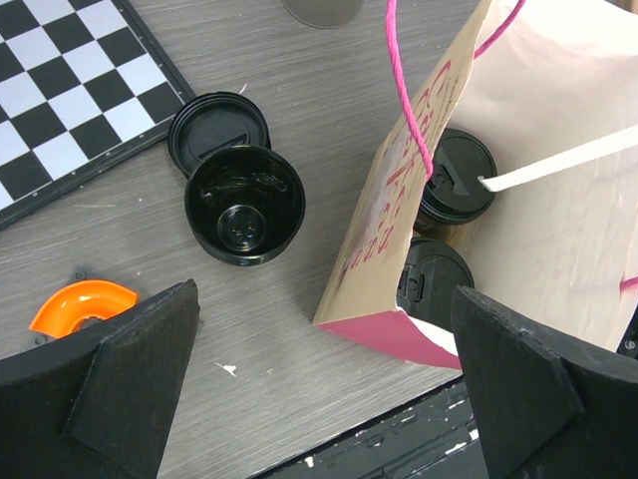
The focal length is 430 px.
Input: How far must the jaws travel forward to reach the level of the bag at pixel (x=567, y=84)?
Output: 19.5 centimeters
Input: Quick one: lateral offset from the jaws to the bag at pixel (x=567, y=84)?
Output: Right by 16.9 centimeters
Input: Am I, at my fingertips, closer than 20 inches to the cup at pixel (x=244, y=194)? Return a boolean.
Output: True
